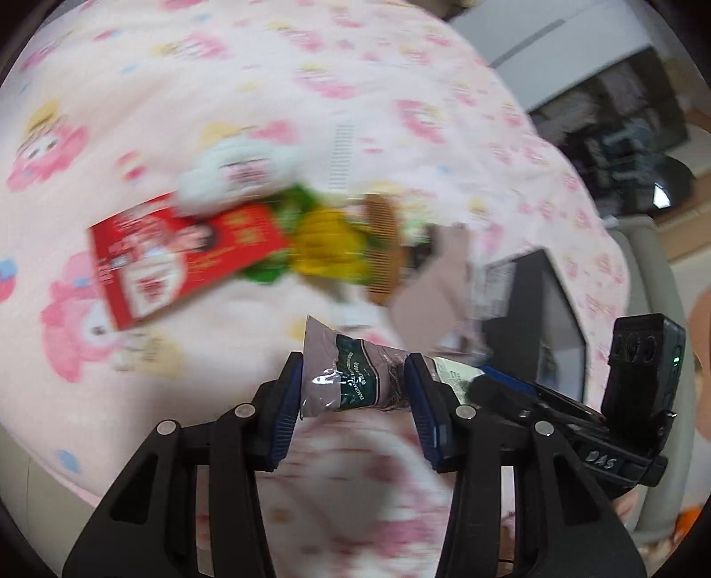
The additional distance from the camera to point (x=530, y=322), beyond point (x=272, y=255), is 2.7 in.
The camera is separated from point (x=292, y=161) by 7.6 in.
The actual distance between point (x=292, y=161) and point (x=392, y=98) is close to 9.8 in.
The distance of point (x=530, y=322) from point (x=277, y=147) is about 12.4 in.
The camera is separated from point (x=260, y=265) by 7.8 in.
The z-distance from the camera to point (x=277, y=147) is 7.4 in.
